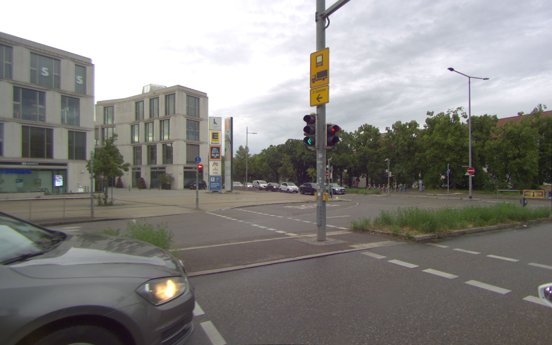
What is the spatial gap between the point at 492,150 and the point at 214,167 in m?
39.1

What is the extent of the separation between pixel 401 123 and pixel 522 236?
48317 mm

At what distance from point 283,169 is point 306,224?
47179 millimetres

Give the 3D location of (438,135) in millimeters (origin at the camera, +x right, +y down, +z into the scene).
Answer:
(26189, -6069, 46261)

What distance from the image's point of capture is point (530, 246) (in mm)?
6746

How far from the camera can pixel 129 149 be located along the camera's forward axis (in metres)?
52.7

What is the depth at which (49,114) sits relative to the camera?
3251cm

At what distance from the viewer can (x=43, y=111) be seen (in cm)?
3238

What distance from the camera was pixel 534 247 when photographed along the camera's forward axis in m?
6.62

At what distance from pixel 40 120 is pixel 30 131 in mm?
1512

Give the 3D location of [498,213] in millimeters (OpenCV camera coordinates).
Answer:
(8237, 1394, 10586)

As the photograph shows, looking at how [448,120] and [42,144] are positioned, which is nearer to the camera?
[42,144]

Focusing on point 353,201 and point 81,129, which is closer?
point 353,201

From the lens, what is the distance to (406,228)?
329 inches

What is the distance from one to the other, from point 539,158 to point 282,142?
49388mm

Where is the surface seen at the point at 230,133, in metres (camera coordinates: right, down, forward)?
(-6.31, -5.26, 37.53)

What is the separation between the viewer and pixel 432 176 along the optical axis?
47.8 metres

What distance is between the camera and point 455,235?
861 centimetres

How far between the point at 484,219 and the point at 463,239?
3.30m

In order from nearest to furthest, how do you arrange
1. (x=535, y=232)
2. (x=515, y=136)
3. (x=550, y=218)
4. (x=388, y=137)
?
(x=535, y=232) < (x=550, y=218) < (x=515, y=136) < (x=388, y=137)

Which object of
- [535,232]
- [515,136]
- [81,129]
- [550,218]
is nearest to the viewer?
[535,232]

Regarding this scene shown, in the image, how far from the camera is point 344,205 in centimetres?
1888
